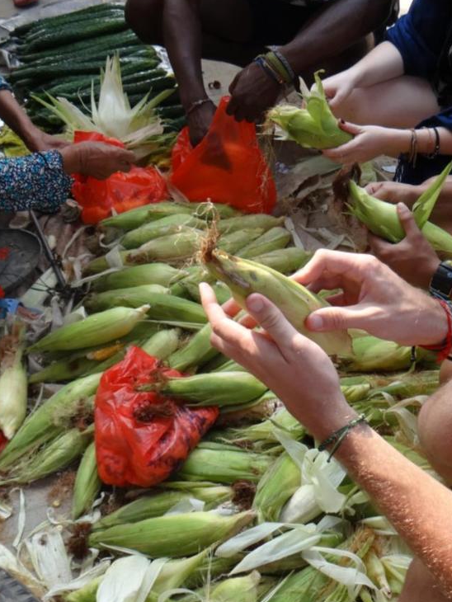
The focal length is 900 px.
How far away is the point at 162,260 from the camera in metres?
3.51

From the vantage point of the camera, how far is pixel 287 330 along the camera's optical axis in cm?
186

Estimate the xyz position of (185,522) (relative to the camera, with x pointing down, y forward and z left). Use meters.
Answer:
(0.61, 2.53, 0.11)

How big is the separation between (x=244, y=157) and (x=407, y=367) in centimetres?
117

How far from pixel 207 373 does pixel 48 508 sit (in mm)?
646

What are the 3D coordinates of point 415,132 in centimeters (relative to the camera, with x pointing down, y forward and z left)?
(-62, 325, -69)

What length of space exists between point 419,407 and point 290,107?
1.18 m

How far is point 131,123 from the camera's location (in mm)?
4287

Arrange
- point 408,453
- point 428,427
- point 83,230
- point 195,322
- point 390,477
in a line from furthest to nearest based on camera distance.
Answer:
point 83,230 → point 195,322 → point 408,453 → point 428,427 → point 390,477

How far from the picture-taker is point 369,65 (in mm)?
3635

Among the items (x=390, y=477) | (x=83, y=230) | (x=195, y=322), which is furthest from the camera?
(x=83, y=230)

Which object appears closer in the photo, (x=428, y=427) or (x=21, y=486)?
(x=428, y=427)

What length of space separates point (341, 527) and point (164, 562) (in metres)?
0.49

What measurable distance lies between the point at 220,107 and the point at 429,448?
6.24 feet

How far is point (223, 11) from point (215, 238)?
2.34 meters

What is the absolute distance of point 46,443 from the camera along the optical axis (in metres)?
2.96

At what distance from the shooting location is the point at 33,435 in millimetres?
2928

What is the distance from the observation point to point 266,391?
116 inches

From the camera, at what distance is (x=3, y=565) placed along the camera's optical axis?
256cm

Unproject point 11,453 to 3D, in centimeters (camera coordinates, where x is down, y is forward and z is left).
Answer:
(48, 290, 68)

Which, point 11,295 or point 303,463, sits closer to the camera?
point 303,463

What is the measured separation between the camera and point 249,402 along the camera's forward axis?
2.92 m

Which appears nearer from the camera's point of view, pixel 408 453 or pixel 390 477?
pixel 390 477
